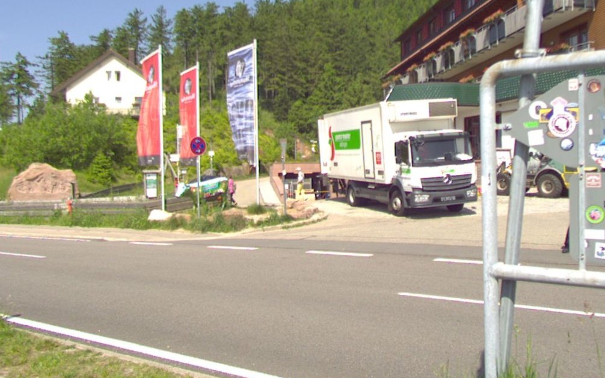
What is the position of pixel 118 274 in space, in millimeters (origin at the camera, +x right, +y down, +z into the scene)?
(-3088, 1394, 10251)

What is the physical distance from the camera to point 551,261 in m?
10.6

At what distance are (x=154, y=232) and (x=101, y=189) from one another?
76.7 feet

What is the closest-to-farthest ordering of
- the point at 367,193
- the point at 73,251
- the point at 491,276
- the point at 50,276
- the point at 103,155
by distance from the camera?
1. the point at 491,276
2. the point at 50,276
3. the point at 73,251
4. the point at 367,193
5. the point at 103,155

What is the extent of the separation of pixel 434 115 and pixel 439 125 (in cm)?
89

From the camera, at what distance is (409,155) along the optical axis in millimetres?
18212

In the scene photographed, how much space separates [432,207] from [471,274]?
29.2 feet

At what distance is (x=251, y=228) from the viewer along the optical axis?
60.6 feet

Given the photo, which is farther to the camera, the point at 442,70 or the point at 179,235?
the point at 442,70

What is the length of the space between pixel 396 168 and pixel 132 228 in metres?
9.01

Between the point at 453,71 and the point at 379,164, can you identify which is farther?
the point at 453,71

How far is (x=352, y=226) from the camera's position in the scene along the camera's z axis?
18577 millimetres

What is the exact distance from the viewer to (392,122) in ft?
62.7

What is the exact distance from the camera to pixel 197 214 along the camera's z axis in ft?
70.0

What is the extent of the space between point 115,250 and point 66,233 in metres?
7.65

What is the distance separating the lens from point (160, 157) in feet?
69.2

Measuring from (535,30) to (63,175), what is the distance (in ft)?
122

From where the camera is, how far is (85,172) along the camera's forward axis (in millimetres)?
43767

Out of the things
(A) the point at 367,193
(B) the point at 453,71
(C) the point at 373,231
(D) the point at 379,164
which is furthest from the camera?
(B) the point at 453,71

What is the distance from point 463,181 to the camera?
18326 mm

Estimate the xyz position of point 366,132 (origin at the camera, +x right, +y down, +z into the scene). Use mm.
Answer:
(2231, -1918, 20766)

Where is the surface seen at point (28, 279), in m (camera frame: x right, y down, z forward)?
(-4.42, 1.41, 9.86)

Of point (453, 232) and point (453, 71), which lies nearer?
point (453, 232)
